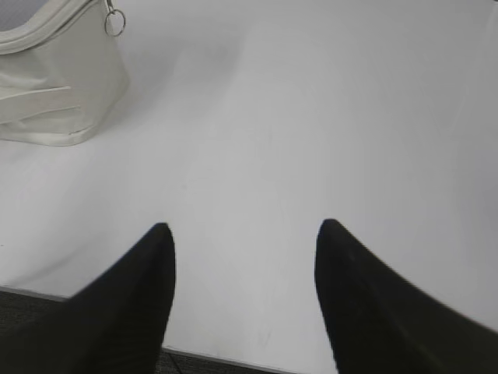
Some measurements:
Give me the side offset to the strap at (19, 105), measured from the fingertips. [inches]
It's 8.5in to the left.
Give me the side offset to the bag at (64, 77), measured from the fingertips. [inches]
It's 6.5in to the left.
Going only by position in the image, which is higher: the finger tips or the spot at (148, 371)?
In the image, the finger tips appear higher than the spot at (148, 371).
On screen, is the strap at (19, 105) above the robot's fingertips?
Yes.
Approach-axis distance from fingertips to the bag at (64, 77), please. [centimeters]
Approx. 27.0cm.
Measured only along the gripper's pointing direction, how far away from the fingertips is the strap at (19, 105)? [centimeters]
Close to 27.3cm.
